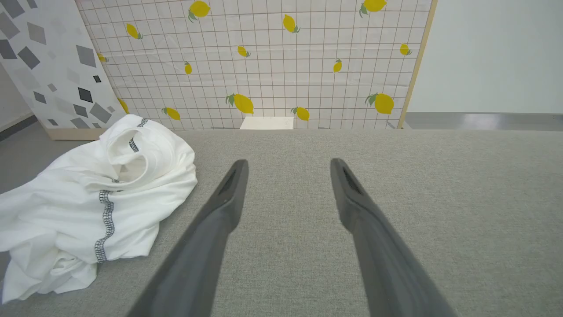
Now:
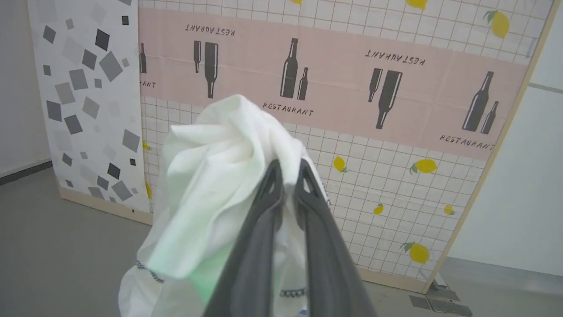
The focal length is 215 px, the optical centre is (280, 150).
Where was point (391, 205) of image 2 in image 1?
[349, 58]
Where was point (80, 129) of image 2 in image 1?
[37, 61]
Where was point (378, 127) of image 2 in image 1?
out of view
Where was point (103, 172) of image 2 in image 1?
[76, 99]
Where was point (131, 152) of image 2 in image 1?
[91, 68]
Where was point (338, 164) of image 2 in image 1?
[288, 25]
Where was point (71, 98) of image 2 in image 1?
[15, 29]
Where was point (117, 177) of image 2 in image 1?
[90, 100]
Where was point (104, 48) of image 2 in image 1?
out of view
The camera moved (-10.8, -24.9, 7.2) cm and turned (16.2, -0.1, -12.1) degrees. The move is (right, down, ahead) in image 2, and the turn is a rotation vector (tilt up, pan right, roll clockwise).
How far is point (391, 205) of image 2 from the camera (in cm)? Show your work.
Match in image 1: (349, 58)
Lens distortion: small
Without the rotation = (349, 58) rotated by (-16.2, 0.1, 12.1) degrees = (355, 138)
Parallax in y = 138 − 205 = -67 px
Pixels from centre = 138 − 150 = -12 px
Depth = (focal length × move down − pixels from centre × move ahead) ÷ parallax = (215 × (-24.9) − (-12) × 7.2) ÷ (-67) = (-5353.5 − (-86.4)) ÷ (-67) = -5267.1 ÷ (-67) = 78.6 cm
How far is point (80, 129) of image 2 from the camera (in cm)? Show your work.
Match in image 1: (37, 61)
Lens distortion: too large to triangulate
Depth by eye ≈ 88.2 cm
